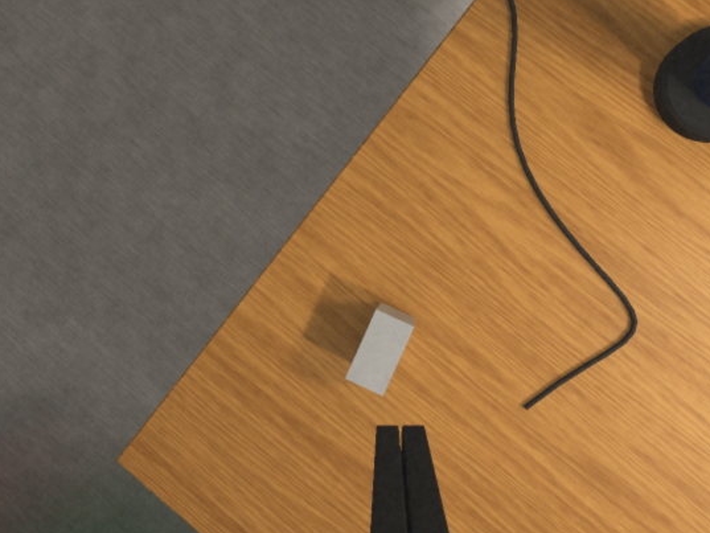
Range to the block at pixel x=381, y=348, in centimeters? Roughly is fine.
It's roughly 44 centimeters from the lens.
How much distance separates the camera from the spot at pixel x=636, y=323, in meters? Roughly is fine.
Looks like 0.45 meters.
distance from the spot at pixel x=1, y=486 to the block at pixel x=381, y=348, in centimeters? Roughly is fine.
About 135 centimeters apart.
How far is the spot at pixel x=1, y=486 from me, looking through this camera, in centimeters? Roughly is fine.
Estimated at 135 centimeters.
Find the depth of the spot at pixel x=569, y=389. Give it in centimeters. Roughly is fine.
Somewhere near 47 centimeters.
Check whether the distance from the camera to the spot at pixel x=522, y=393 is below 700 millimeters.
Yes.
